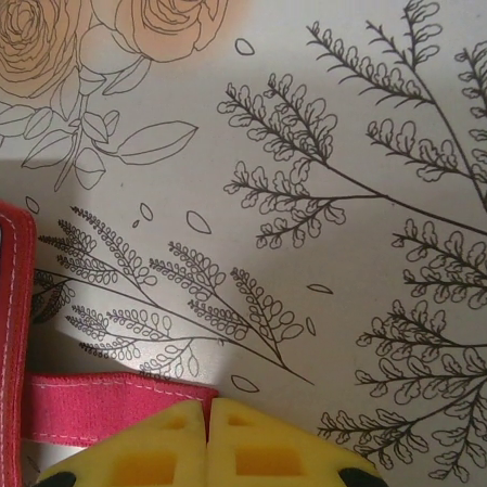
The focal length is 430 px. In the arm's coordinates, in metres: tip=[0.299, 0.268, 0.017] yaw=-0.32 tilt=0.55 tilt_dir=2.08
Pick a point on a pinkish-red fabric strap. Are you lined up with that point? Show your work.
Pinkish-red fabric strap: pixel (111, 406)
Going straight down, the gripper lands at: (213, 413)
Offset right in the picture ≈ -0.027 m
Offset up in the picture ≈ -0.002 m
Picture right, in the arm's axes = (cos(yaw), sin(yaw)) = (cos(-0.32), sin(-0.32)) = (0.949, -0.315)
Picture up, in the arm's axes = (-sin(yaw), cos(yaw)) = (0.315, 0.949)
Move = offset right × picture right + offset up × picture up = -0.027 × (0.949, -0.315) + (-0.002) × (0.315, 0.949) = (-0.026, 0.007) m
Target = tip + move = (0.299, 0.268) + (-0.026, 0.007) = (0.273, 0.275) m
Length of the move = √((-0.026)² + 0.007²) = 0.027 m
Lined up (within 0.02 m)? 0.027 ≥ 0.02, so no
